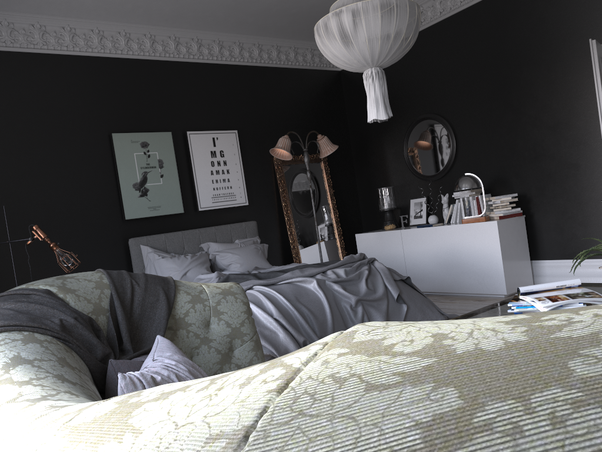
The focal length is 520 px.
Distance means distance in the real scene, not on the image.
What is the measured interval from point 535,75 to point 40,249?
19.4 feet

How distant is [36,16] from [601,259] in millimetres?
6754

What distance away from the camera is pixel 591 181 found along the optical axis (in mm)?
5582

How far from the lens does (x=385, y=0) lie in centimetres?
346

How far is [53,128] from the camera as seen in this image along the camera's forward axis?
5.95 meters

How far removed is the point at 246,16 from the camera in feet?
22.0

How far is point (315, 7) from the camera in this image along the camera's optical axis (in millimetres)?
6751

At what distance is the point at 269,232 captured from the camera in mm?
7545

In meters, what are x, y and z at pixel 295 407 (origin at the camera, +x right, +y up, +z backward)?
(0.00, -0.10, -0.31)

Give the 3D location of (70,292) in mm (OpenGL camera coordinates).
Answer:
(-899, -217, -2031)

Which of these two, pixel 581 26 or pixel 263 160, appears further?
pixel 263 160

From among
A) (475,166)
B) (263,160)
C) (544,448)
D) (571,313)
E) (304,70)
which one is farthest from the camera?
(304,70)

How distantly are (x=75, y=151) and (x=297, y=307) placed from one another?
11.4 ft

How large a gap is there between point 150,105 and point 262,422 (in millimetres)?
6827

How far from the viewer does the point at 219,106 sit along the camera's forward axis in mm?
7195

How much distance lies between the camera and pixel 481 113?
6532 millimetres

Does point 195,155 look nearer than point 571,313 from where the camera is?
No

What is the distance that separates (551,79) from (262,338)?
4.34 metres

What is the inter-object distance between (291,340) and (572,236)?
3.66 meters

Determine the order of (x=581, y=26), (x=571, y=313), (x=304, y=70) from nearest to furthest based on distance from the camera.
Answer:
(x=571, y=313) → (x=581, y=26) → (x=304, y=70)

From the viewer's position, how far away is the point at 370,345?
1.18ft

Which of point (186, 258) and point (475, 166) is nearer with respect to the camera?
point (186, 258)

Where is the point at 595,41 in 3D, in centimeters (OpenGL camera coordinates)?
(250, 165, -443)
